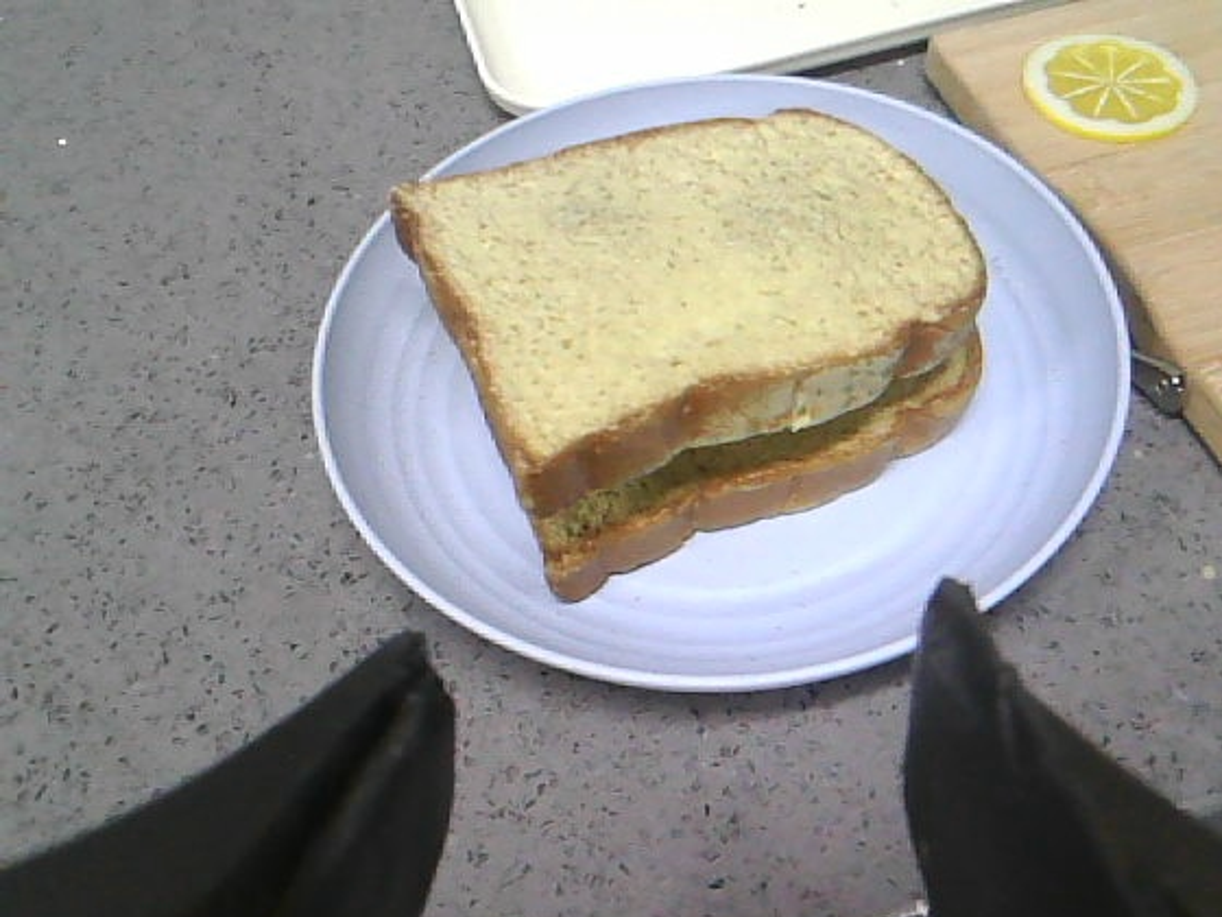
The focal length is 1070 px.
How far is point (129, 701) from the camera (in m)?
0.28
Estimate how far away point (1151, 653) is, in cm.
27.1
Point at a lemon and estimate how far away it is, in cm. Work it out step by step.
Pixel: (1103, 86)
Edges: (1024, 88), (1196, 88)
Size in the image = 1196 - 1024 = 172 px
True size: about 5.8 cm
Depth = focal length * true size / size in the image = 1070 * 5.8 / 172 = 36.1 cm
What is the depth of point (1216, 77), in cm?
37.7
